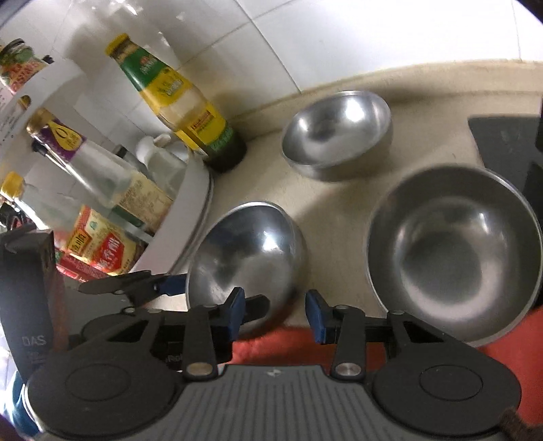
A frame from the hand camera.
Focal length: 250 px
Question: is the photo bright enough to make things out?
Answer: yes, the scene is well lit and the bowls are easy to see.

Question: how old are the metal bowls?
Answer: i can't tell how old the bowls are from a photo.

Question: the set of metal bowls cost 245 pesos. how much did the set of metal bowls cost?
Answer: the set of metal bowls cost 245 pesos.

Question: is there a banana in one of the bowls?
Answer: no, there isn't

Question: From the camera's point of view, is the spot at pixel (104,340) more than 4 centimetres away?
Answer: yes

